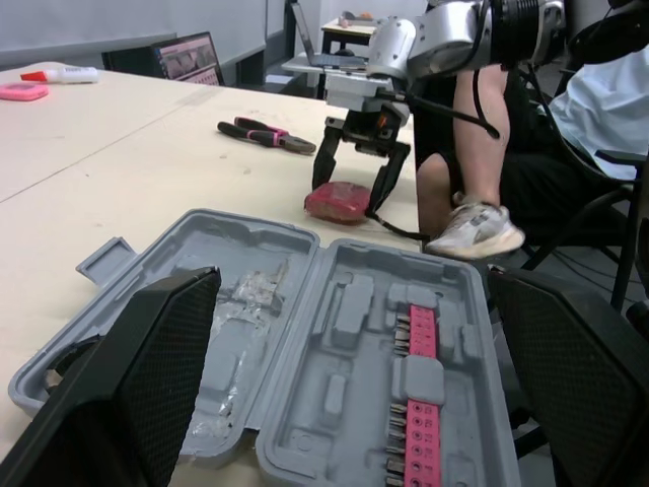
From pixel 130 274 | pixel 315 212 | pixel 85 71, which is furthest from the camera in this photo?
pixel 85 71

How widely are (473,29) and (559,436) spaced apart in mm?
346

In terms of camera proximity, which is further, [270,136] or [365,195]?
[270,136]

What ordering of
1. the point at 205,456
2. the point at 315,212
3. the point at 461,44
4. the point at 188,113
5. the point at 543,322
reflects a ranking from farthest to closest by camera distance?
the point at 188,113 → the point at 315,212 → the point at 461,44 → the point at 205,456 → the point at 543,322

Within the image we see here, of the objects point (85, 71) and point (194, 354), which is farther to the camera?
point (85, 71)

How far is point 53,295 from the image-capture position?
27.4cm

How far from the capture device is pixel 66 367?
0.211 metres

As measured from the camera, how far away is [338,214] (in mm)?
385

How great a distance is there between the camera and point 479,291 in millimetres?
296

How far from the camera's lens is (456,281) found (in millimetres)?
314

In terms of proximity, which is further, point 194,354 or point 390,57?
point 390,57

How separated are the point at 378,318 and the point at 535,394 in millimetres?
194

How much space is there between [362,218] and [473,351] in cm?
19.2

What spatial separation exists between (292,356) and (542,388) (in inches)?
6.62

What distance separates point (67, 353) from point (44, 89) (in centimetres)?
62.7

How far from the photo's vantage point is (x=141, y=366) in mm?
60

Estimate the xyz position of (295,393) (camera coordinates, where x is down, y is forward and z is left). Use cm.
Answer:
(8.1, 21.4, 1.6)

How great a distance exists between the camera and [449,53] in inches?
13.39

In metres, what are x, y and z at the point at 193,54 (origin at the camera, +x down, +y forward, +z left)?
(-0.551, 1.125, 0.380)

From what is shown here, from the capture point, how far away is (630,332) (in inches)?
2.53

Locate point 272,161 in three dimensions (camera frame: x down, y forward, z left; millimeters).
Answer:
(-108, 511, 68)

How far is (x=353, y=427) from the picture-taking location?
0.204m

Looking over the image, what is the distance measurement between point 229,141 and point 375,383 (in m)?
0.431
